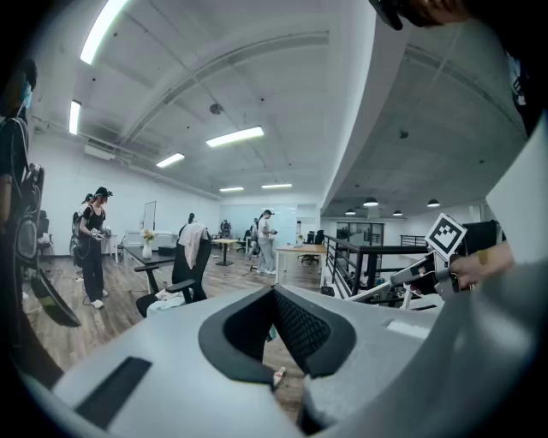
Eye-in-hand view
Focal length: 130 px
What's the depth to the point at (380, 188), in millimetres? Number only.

4605

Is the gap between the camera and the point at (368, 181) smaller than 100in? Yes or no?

no

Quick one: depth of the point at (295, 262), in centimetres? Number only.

432.3

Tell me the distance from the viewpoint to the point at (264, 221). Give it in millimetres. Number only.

3156

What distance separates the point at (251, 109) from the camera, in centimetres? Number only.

221.7

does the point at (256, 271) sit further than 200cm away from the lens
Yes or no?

yes

